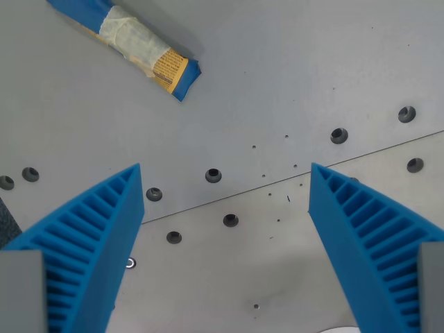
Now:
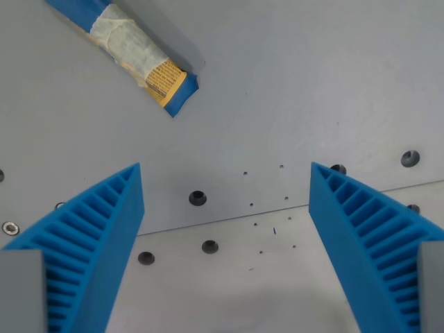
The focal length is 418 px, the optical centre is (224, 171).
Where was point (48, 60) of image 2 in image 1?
[65, 64]
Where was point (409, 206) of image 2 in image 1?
[413, 161]
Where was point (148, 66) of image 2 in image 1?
[153, 57]
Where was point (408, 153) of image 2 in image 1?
[405, 110]
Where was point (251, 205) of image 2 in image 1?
[263, 176]
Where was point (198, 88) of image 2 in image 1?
[200, 72]
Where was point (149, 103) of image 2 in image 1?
[158, 92]
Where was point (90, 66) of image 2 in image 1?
[102, 65]
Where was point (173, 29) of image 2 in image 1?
[172, 21]
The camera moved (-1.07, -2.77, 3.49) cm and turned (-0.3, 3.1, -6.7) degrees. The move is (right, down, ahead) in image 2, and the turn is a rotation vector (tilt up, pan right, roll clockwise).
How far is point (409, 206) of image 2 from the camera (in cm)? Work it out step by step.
In image 1: (413, 161)
Lens distortion: small
Corrected for the turn = (413, 161) rotated by (0.3, -3.1, 6.7) degrees = (386, 179)
Shift in y = 179 − 206 = -27 px
Pixels from centre = 179 − 171 = 8 px
Depth = (focal length × move down − pixels from centre × move ahead) / shift = (418 × (-2.77) − 8 × 3.49) / (-27) = (-1157.86 − 27.92) / (-27) = -1185.78 / (-27) = 43.9 cm
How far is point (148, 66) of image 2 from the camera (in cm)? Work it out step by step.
In image 1: (153, 57)
Lens distortion: small
Corrected for the turn = (153, 57) rotated by (0.3, -3.1, 6.7) degrees = (144, 45)
Shift in y = 45 − 66 = -21 px
Pixels from centre = 45 − 171 = -126 px
Depth = (focal length × move down − pixels from centre × move ahead) / shift = (418 × (-2.77) − (-126) × 3.49) / (-21) = (-1157.86 − (-439.74)) / (-21) = -718.12 / (-21) = 34.2 cm
